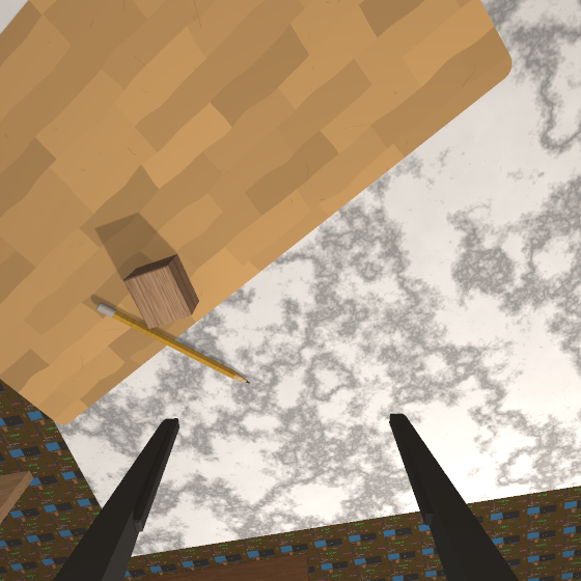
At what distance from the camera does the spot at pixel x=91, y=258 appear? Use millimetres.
335 millimetres
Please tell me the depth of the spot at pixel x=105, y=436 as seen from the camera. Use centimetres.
40.5 centimetres
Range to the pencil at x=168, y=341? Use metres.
0.356 metres
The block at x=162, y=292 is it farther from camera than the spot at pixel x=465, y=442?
no
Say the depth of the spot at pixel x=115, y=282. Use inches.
13.5 inches
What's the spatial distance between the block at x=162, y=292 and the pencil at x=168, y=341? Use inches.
2.4 inches
